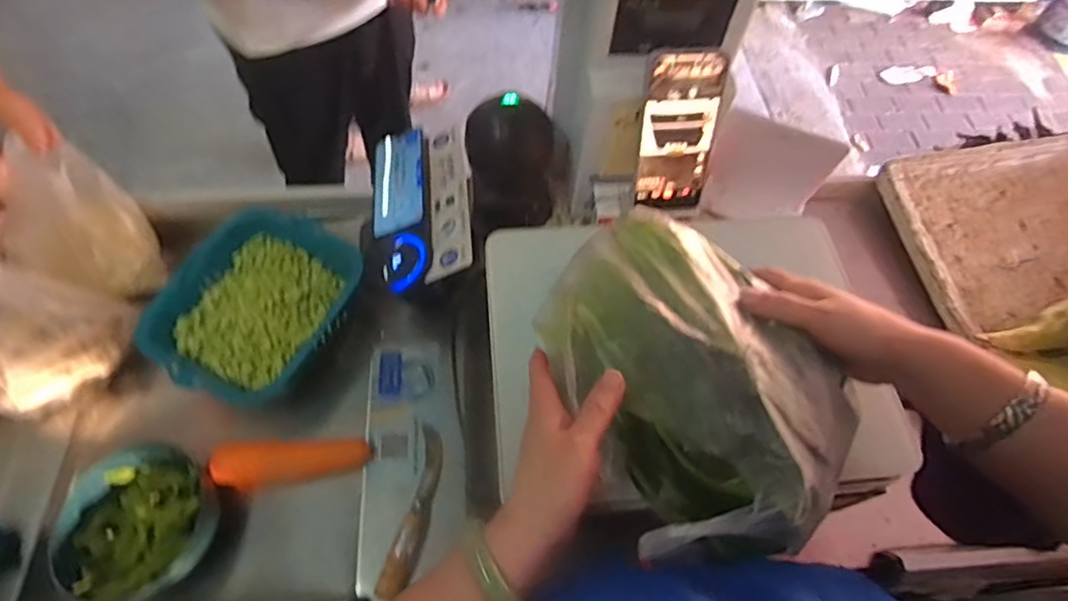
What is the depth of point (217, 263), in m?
0.69
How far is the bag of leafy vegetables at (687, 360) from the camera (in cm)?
42.1
